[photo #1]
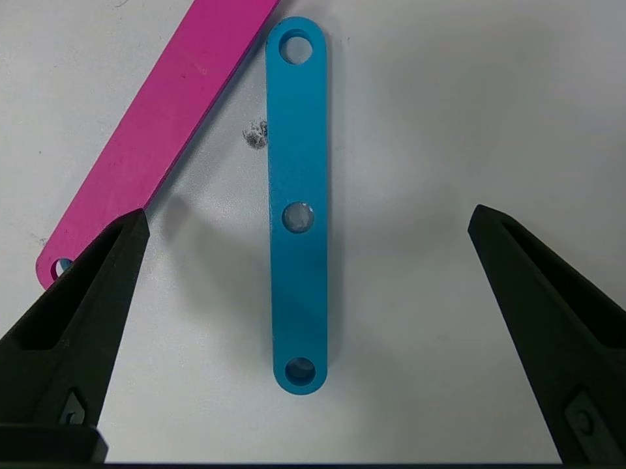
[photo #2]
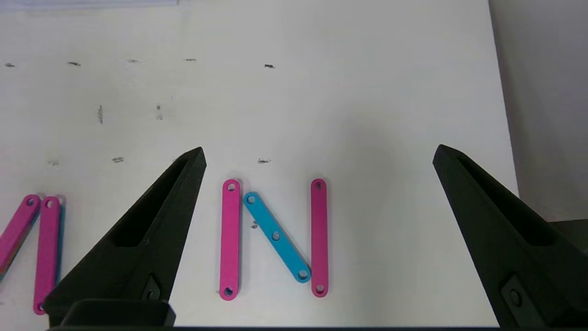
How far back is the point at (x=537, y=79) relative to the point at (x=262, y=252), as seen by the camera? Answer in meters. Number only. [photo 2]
0.078
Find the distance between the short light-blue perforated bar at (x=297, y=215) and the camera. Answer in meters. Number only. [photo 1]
0.134
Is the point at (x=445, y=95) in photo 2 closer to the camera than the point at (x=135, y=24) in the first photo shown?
no
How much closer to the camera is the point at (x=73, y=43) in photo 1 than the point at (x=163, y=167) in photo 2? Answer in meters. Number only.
0.235
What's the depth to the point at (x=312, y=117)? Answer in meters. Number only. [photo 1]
0.127
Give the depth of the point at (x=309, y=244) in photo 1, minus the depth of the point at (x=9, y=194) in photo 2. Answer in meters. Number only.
-0.232
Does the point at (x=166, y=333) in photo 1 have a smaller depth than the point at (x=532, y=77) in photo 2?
yes
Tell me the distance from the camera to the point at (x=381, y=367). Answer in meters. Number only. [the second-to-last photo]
0.147
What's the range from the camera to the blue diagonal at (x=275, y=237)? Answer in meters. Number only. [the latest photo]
0.336
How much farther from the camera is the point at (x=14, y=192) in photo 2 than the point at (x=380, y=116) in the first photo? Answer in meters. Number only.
0.230
